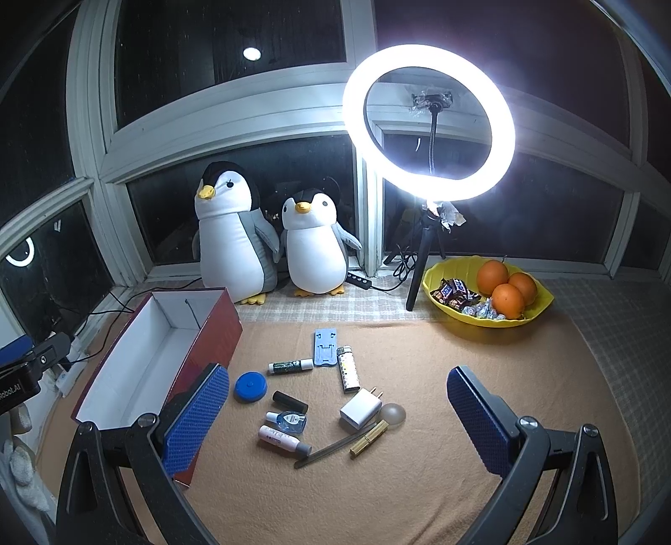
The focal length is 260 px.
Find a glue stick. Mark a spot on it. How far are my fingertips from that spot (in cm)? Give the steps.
Where the fingertips would meet: pixel (339, 362), depth ≈ 12.9 cm
Glue stick: pixel (289, 366), depth ≈ 38.7 cm
Forward = object depth − fingertip depth = 38.7 − 12.9 = 25.8 cm
Right of the fingertips ≈ -7.5 cm
Down from the fingertips ≈ 8.0 cm
Distance = √(forward² + right² + down²) = √(25.8² + (-7.5)² + 8.0²) = 28.0 cm
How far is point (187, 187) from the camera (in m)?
0.534
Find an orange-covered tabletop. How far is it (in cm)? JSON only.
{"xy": [420, 482], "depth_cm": 24.0}
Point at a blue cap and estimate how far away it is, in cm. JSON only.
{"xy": [250, 387], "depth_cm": 35.7}
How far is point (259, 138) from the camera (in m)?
0.432
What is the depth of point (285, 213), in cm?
47.3
